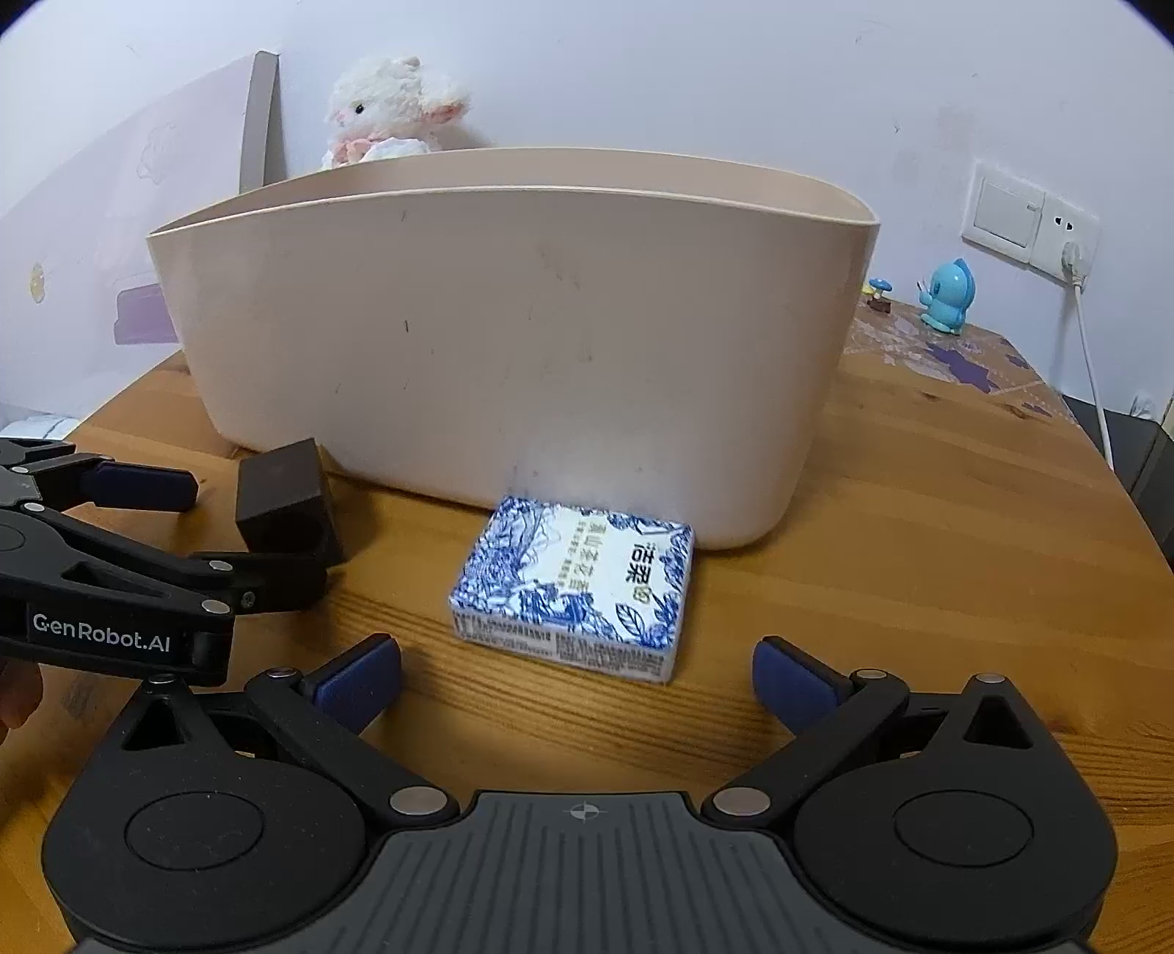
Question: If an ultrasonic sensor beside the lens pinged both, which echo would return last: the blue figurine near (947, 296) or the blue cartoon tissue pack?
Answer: the blue figurine

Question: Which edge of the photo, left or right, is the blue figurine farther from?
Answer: left

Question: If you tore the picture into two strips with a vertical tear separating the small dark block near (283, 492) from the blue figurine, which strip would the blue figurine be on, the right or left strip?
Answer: right

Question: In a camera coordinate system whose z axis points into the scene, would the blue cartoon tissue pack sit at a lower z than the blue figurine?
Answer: yes

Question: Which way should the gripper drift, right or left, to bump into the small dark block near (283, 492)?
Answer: left

